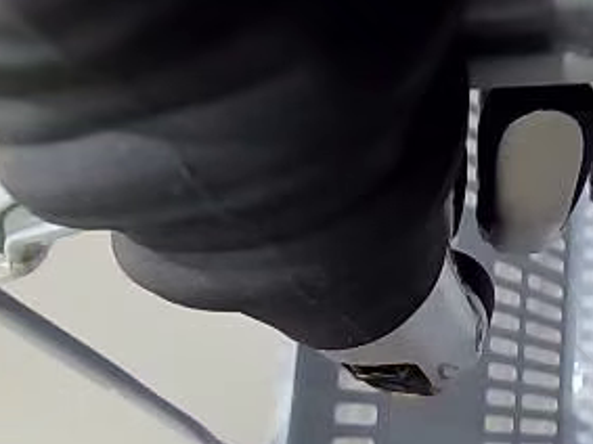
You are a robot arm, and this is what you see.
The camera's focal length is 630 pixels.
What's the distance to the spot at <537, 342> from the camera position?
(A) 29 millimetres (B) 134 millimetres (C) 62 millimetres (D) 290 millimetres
D
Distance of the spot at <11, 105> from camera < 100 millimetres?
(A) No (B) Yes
B
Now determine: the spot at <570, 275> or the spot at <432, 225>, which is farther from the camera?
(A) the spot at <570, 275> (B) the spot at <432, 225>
A
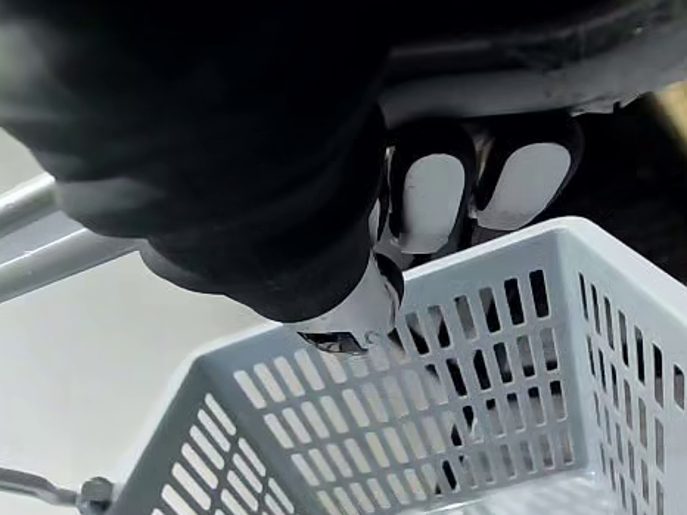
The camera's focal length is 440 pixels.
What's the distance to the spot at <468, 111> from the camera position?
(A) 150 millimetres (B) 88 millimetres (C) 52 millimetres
B
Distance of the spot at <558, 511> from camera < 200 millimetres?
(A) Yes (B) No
B
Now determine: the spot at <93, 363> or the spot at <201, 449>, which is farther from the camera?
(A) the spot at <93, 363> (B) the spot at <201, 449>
A
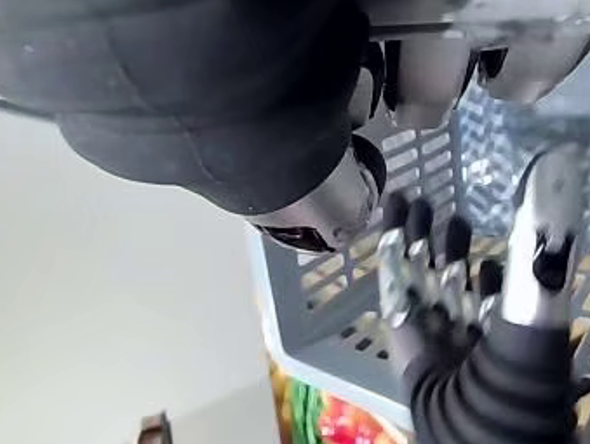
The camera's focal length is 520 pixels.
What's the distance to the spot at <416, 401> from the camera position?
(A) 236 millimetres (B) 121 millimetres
A
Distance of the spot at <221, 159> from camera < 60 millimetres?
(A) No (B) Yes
A
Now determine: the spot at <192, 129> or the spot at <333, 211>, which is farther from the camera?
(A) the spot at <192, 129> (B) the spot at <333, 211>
B
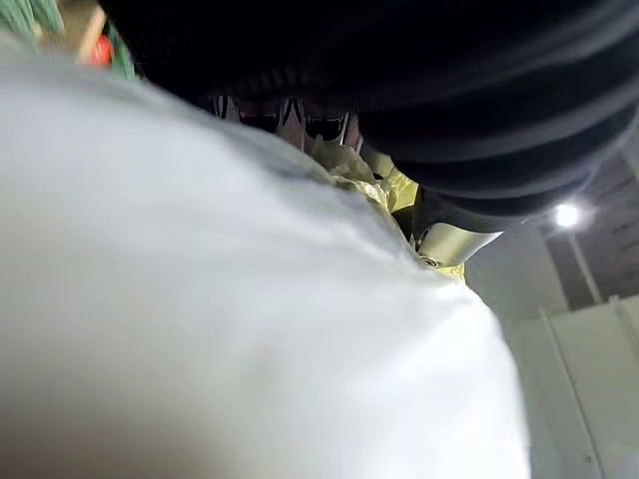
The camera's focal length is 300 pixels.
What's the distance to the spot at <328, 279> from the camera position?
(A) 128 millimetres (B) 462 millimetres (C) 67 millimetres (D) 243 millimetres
C
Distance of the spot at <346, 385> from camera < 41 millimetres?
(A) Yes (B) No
B
